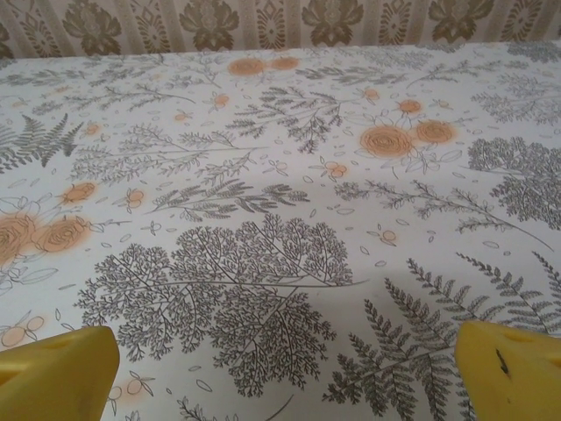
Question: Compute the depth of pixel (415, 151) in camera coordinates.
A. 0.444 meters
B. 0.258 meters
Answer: B

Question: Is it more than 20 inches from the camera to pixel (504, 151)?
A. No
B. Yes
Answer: A

